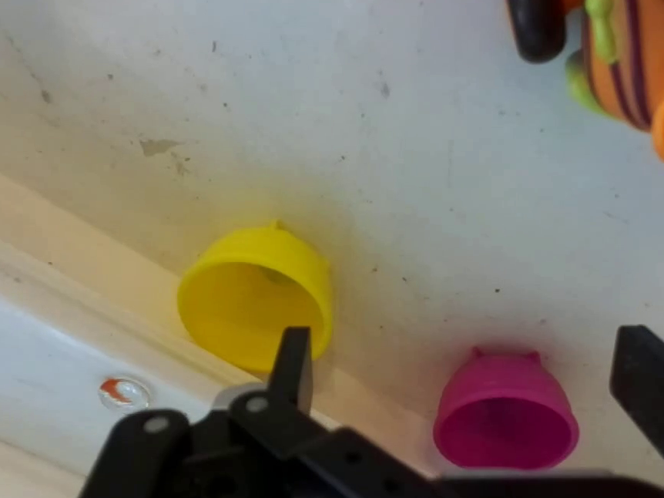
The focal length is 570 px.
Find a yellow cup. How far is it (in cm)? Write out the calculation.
Position in the image: (254, 290)
Opposite edges: (181, 318), (329, 282)
Span in pixels = √((329 - 181)² + (318 - 282)²) = 152 px
Real span ≈ 5.9 cm
Distance = focal length · real span / span in pixels = 570 · 5.9 / 152 = 22.1 cm
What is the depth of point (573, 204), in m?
0.20
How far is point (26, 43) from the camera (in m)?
0.19
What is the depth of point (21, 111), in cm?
20.7
